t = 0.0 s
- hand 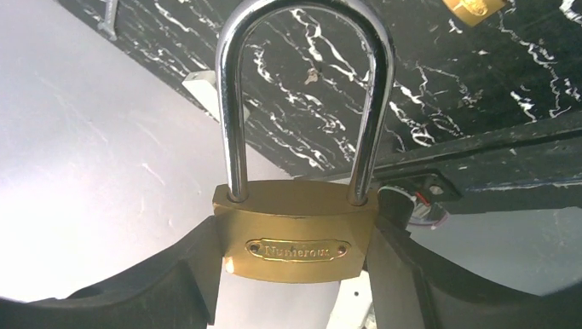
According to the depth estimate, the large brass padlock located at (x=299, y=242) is 13.1 centimeters from the camera.
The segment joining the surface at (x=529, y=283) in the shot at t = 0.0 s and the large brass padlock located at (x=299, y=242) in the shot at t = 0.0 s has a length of 72.5 centimeters.
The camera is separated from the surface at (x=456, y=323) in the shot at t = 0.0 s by 5.9 centimeters.
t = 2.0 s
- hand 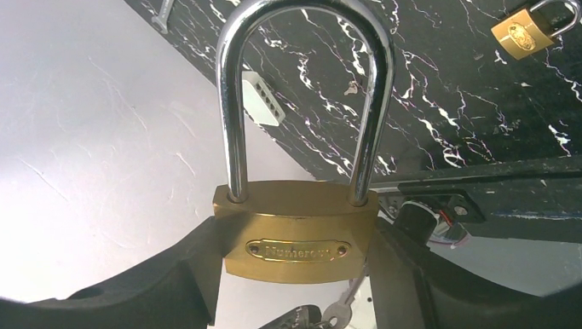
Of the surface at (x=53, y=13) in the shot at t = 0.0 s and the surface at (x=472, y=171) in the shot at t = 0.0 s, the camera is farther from the surface at (x=53, y=13) in the shot at t = 0.0 s.
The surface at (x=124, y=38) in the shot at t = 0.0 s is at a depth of 62.5 centimeters.
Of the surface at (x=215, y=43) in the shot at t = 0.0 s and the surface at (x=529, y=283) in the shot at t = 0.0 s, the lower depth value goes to the surface at (x=215, y=43) in the shot at t = 0.0 s.
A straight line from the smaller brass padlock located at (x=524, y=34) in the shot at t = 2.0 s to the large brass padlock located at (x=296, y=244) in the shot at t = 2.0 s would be 26.5 centimeters long.
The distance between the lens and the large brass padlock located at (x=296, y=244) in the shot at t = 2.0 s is 13.2 centimeters.
